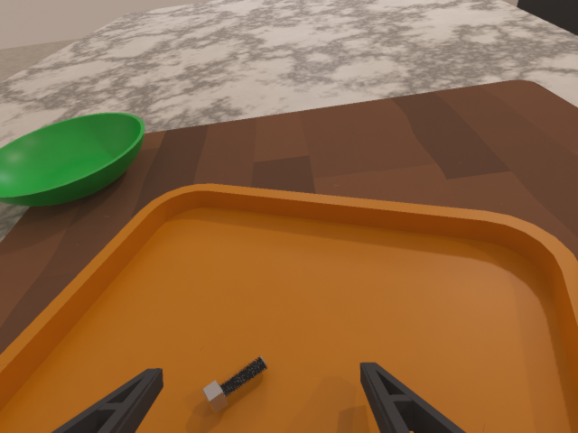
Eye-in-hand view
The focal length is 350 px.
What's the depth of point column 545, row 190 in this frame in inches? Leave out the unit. 7.9
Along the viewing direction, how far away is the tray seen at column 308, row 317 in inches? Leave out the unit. 6.1
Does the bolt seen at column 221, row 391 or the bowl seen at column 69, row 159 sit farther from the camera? bowl
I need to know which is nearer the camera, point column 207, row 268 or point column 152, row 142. point column 207, row 268
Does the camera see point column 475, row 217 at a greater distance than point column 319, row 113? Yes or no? No.
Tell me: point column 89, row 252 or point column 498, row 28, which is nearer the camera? point column 89, row 252
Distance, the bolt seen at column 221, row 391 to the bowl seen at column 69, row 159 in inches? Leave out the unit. 10.2
